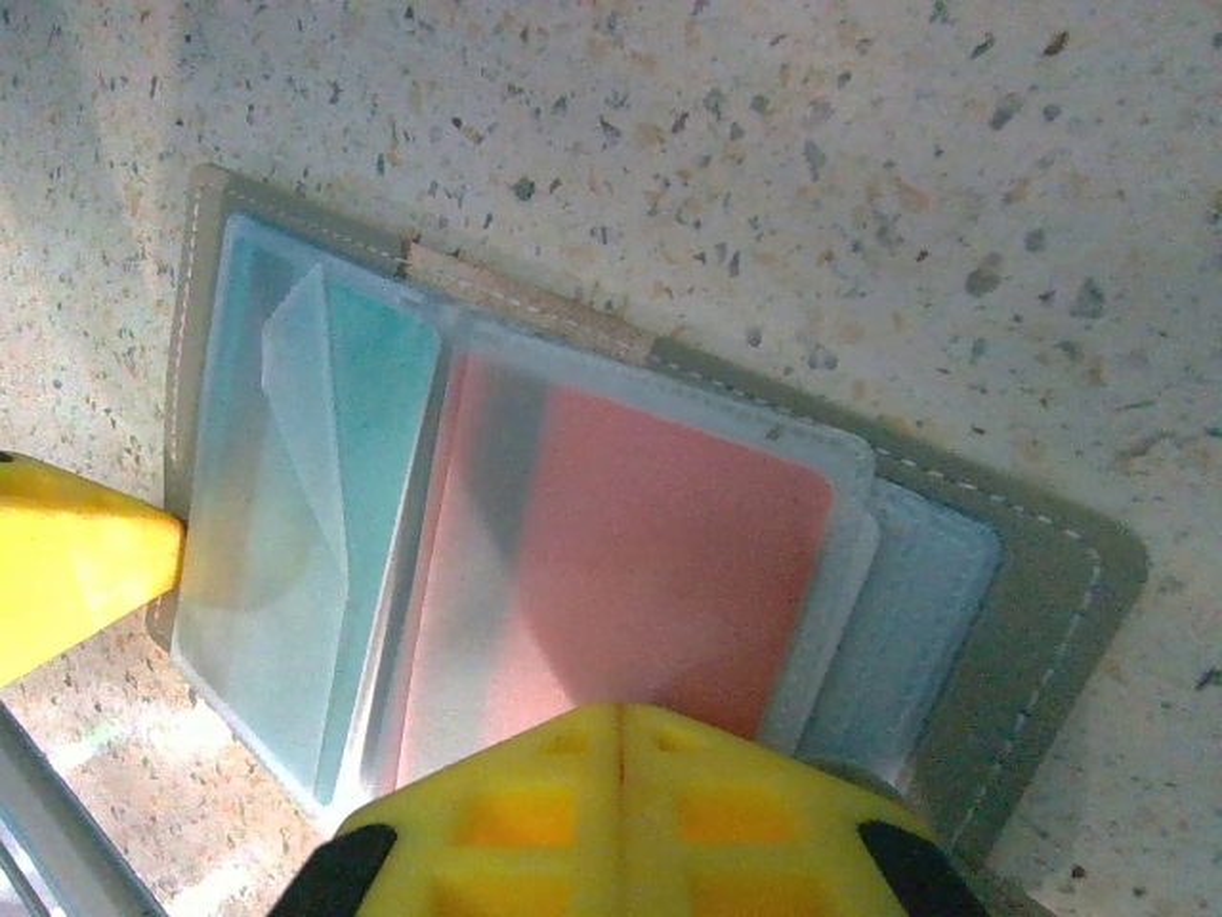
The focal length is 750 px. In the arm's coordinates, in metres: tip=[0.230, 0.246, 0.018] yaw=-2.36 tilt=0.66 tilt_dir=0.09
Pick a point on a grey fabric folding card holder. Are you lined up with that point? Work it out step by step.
Grey fabric folding card holder: pixel (1070, 631)
Going straight down, the gripper lands at: (665, 714)
Gap right in the picture ≈ 0.048 m
Gap up in the picture ≈ 0.019 m
Picture right, in the arm's axes = (cos(yaw), sin(yaw)) = (cos(-2.36), sin(-2.36)) = (-0.710, -0.704)
Picture up, in the arm's axes = (-sin(yaw), cos(yaw)) = (0.704, -0.710)
Move = gap right × picture right + gap up × picture up = 0.048 × (-0.710, -0.704) + 0.019 × (0.704, -0.710) = (-0.021, -0.047) m
Goal = tip + move = (0.230, 0.246) + (-0.021, -0.047) = (0.209, 0.199) m
Distance to move = √((-0.021)² + (-0.047)²) = 0.051 m
Lined up (within 0.02 m)? 0.051 ≥ 0.02, so no
